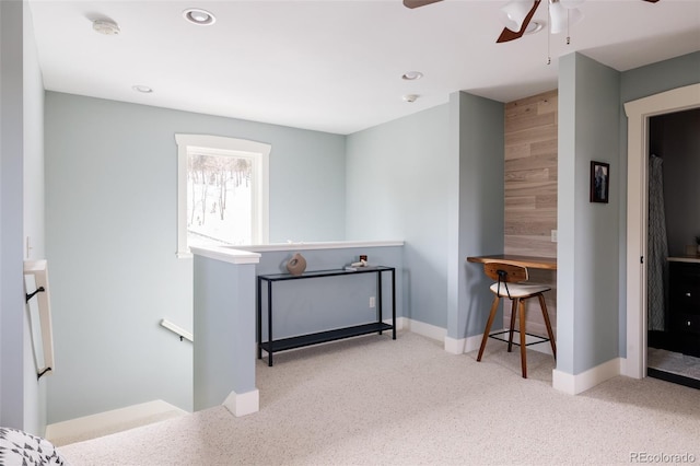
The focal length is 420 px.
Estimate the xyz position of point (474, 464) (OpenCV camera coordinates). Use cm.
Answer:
(62, 115, 207)

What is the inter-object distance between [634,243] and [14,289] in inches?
154

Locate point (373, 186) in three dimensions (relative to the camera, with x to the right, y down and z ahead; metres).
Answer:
(0.29, -0.58, 5.16)

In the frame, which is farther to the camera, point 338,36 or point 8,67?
point 338,36

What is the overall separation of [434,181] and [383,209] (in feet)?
2.87

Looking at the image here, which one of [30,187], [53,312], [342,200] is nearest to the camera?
[30,187]

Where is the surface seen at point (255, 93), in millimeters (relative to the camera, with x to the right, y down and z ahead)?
(-871, -1284, 3842)

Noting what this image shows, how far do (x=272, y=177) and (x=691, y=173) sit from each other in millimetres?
4445

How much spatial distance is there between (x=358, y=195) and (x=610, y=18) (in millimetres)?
3423

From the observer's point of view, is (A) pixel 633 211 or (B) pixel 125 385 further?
(B) pixel 125 385

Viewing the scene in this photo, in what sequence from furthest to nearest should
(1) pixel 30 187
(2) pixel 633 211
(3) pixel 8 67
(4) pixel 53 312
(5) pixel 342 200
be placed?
(5) pixel 342 200, (4) pixel 53 312, (2) pixel 633 211, (1) pixel 30 187, (3) pixel 8 67

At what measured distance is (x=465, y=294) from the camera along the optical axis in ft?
12.8

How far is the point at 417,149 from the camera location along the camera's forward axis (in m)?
4.53

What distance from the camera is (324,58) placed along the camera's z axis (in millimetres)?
3012

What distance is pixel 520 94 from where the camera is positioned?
3875mm

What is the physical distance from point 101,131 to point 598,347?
15.5ft

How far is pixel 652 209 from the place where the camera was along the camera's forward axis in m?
4.11

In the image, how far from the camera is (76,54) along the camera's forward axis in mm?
2941

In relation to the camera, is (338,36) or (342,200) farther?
(342,200)

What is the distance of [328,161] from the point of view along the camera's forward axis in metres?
5.53

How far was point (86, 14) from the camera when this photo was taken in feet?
7.84

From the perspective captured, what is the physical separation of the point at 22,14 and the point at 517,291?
350 centimetres

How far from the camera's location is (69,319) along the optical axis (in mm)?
3848
